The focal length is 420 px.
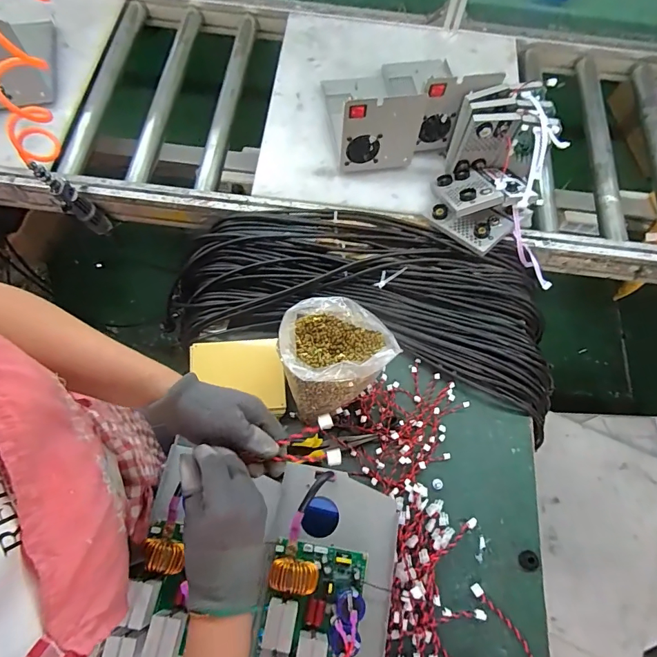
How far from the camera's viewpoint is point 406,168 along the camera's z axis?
936 millimetres

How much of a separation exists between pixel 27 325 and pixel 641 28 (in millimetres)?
1553

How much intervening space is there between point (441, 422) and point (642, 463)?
0.944m

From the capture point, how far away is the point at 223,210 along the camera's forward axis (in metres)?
0.888

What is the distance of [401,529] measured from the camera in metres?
0.629

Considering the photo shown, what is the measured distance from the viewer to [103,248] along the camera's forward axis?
1.627 m

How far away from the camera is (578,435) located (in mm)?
1282

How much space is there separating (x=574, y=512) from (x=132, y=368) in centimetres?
128.2

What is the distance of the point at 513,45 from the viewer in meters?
1.087

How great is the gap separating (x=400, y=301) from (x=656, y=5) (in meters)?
1.181

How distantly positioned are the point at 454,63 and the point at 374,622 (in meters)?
1.198

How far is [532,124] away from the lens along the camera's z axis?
79.6 cm

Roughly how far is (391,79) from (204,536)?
1.064 metres

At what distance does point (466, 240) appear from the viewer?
82.1 cm

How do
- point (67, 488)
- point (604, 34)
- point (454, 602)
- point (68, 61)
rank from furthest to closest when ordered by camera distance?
point (604, 34) > point (68, 61) > point (454, 602) > point (67, 488)

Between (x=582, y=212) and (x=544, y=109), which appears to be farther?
(x=582, y=212)

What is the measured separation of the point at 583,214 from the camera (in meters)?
1.187

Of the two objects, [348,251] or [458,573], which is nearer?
[458,573]

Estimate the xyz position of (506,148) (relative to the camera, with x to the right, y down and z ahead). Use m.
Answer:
(0.360, -0.363, 0.871)

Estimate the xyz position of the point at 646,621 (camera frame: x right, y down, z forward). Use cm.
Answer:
(84.4, 77.7, 105.0)

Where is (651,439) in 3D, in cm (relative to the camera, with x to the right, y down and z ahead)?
(99.1, 34.4, 125.3)

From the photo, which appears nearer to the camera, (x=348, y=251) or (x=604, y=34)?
(x=348, y=251)

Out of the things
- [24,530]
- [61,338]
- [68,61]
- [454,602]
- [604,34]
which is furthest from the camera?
[604,34]
